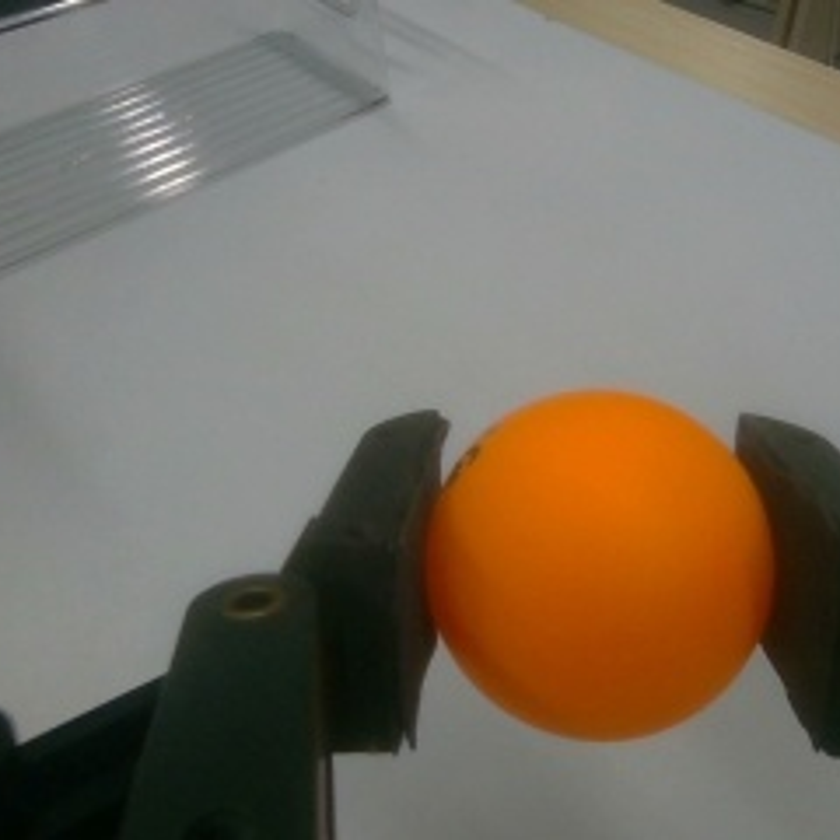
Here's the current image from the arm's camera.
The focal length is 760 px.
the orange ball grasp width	4 centimetres.
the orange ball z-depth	7 centimetres.
